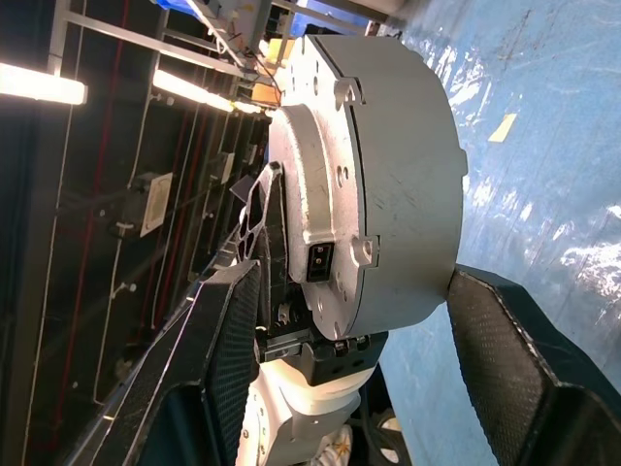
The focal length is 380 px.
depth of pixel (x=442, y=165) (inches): 3.4
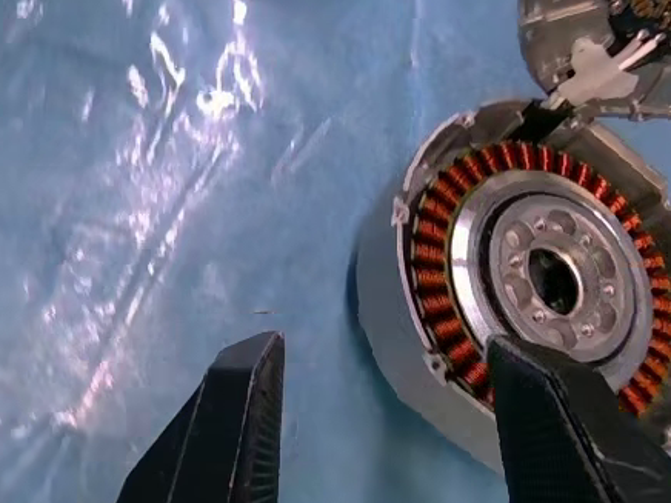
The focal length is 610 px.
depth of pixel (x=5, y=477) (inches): 4.6
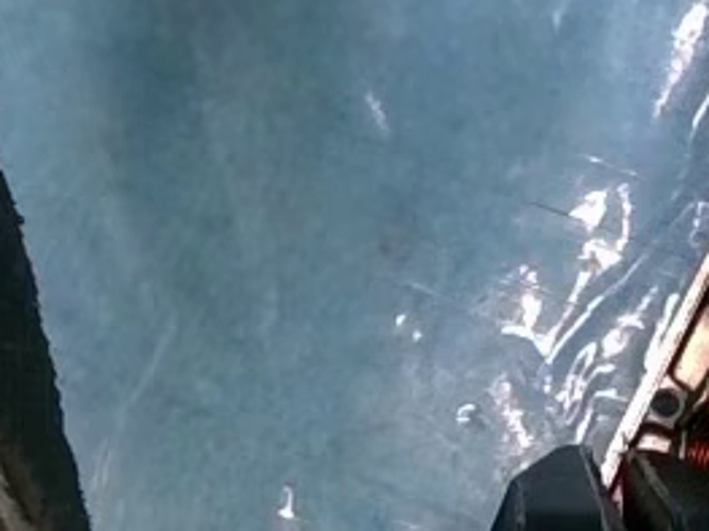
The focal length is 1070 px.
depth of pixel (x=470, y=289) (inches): 6.3
